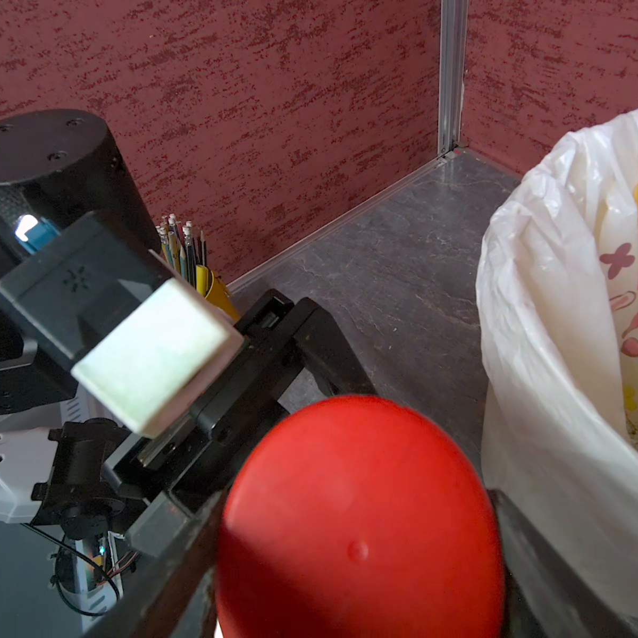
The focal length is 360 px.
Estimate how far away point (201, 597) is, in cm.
7.9
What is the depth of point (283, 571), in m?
0.074
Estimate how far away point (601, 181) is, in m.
0.223
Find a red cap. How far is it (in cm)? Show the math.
Pixel: (360, 543)
Opposite edges: (223, 517), (494, 517)
Size in the image = 494 - 223 = 271 px
Real size ≈ 6.0 cm
Depth = focal length * real size / size in the image = 360 * 6.0 / 271 = 8.0 cm
